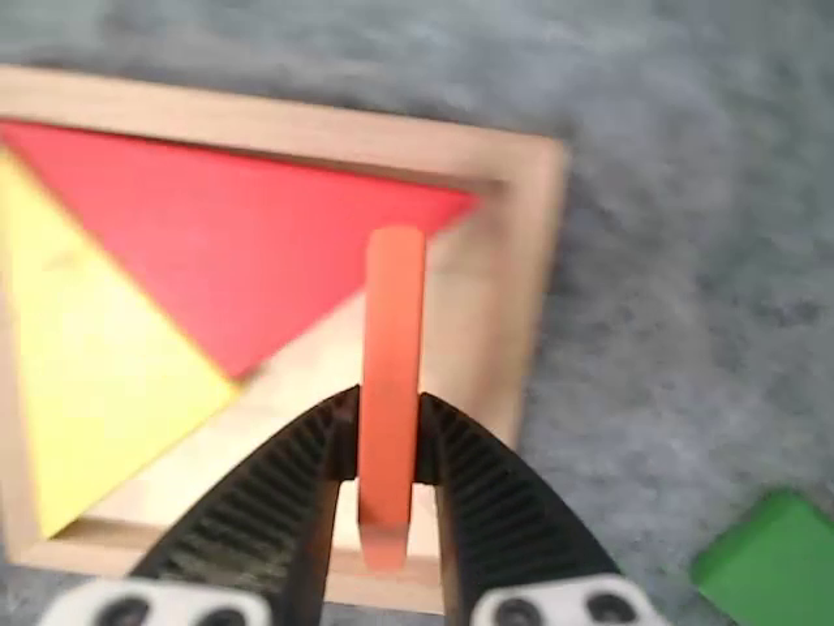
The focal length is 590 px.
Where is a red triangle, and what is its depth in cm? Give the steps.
Pixel: (223, 249)
Edge pixels: (206, 353), (238, 154)
Apparent span = sqrt((238 - 206)^2 + (353 - 154)^2) = 202 px
True span: about 4.3 cm
Distance = focal length * true span / apparent span = 590 * 4.3 / 202 = 12.6 cm
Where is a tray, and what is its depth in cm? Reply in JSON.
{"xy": [521, 171], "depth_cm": 12.0}
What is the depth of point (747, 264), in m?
0.136
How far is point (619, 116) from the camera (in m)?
0.126
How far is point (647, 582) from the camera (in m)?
0.165
